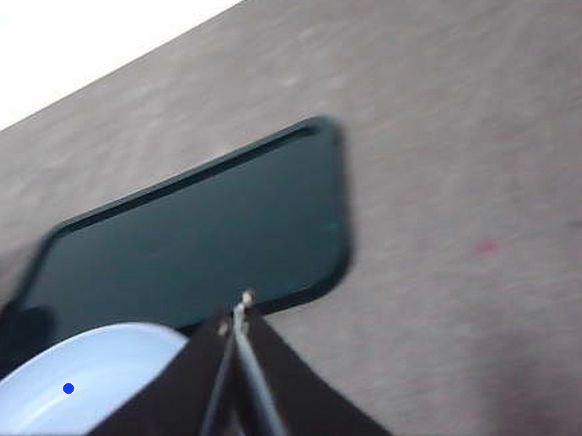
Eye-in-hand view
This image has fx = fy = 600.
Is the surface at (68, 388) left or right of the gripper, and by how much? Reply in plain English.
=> Estimate: 9.0 cm to the left.
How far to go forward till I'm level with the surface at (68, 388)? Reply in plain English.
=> Roughly 16.6 cm ahead of the tips.
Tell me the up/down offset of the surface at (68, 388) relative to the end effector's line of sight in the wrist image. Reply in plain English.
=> About 13.9 cm down.
